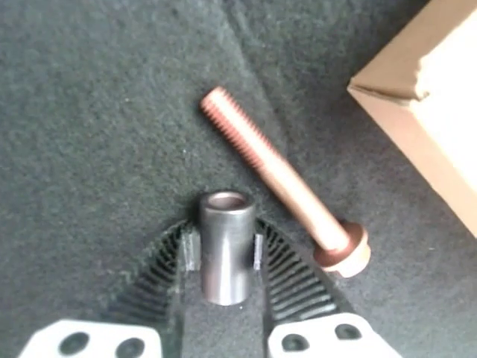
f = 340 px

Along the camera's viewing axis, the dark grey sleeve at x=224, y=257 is 4 in out.
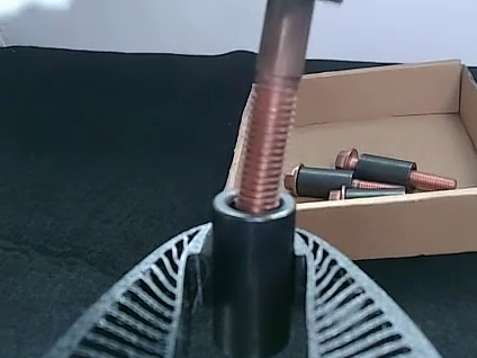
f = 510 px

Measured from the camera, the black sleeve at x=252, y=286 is 5 in away.
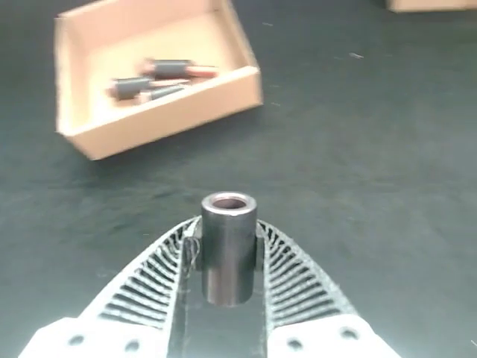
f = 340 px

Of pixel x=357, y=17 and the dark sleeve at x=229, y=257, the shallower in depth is the dark sleeve at x=229, y=257.
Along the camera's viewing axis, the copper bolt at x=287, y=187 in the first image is 4 in out.
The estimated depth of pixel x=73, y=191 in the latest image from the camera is 11 in.
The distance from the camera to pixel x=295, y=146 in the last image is 11 in.
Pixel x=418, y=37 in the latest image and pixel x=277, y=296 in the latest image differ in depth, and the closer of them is pixel x=277, y=296 in the latest image.
